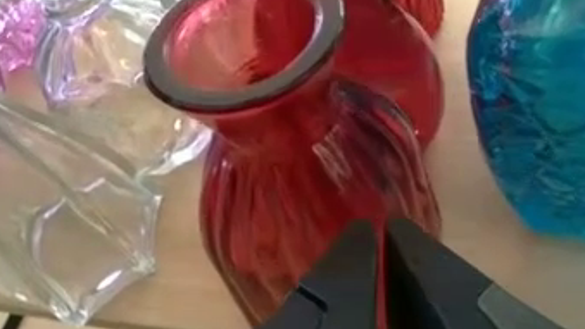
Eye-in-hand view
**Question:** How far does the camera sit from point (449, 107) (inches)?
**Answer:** 8.4 inches

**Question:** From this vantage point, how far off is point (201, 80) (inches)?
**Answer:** 4.2 inches

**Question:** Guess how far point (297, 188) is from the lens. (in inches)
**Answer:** 4.5 inches

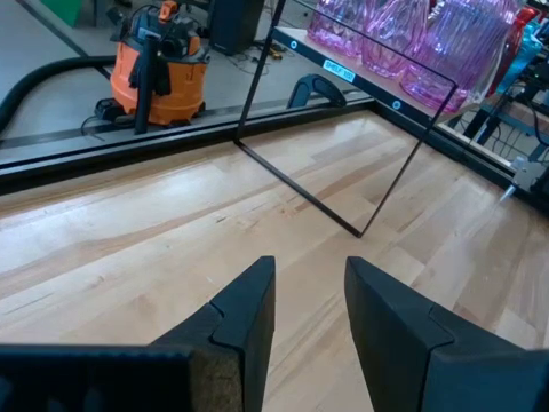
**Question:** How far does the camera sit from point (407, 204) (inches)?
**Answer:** 19.6 inches

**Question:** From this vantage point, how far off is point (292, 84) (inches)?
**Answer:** 141.6 inches

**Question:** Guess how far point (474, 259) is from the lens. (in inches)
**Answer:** 17.5 inches

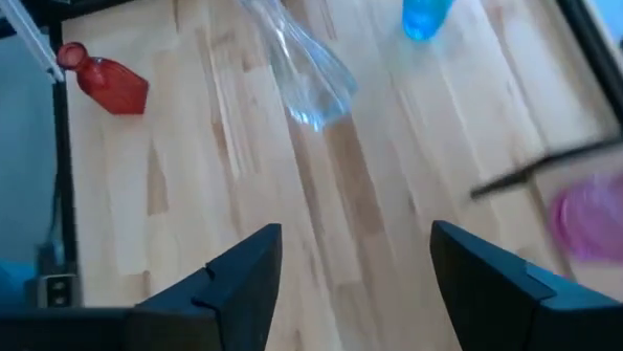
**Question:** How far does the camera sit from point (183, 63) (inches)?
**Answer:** 20.2 inches

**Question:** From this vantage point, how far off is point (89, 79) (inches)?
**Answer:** 17.1 inches

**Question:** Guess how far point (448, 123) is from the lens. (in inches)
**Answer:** 17.3 inches

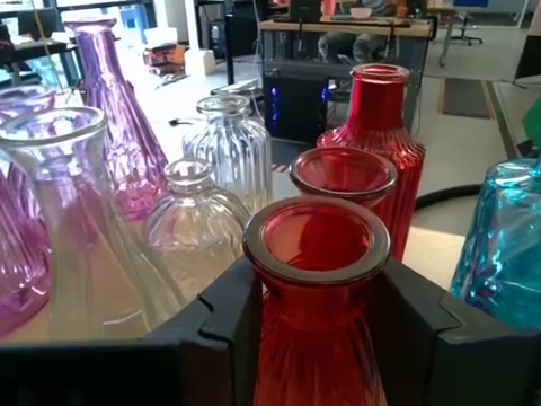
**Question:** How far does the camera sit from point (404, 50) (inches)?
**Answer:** 108.5 inches

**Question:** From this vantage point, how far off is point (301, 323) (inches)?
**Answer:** 3.5 inches

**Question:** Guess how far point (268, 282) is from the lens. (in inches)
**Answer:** 3.4 inches

